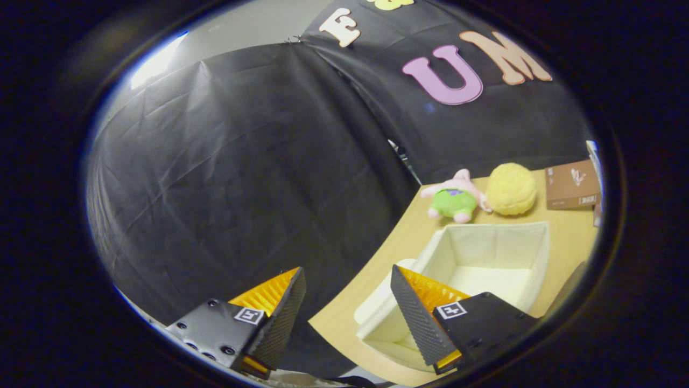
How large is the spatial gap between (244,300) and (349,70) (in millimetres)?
1084

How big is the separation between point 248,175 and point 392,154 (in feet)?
2.148

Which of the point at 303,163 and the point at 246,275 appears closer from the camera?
the point at 246,275

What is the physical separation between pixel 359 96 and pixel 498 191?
0.799 metres

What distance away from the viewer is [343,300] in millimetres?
476

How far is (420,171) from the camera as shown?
92.3cm

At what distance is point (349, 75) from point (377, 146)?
49.6 cm

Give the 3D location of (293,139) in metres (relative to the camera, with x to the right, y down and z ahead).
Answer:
(-0.194, -0.246, 0.562)

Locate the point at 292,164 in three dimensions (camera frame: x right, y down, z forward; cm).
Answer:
(-18.7, -13.9, 55.3)

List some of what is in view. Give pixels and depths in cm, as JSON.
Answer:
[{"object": "plush toy", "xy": [455, 198], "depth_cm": 41.9}, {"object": "worktop", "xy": [398, 237], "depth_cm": 59.7}]

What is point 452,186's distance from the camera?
17.65 inches

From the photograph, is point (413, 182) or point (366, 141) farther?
point (413, 182)

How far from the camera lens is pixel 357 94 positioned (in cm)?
76.2

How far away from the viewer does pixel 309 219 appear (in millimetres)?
570

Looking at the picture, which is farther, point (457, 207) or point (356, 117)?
point (356, 117)

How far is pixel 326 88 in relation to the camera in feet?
2.192

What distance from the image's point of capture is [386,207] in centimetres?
73.3

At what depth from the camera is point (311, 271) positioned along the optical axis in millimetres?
550
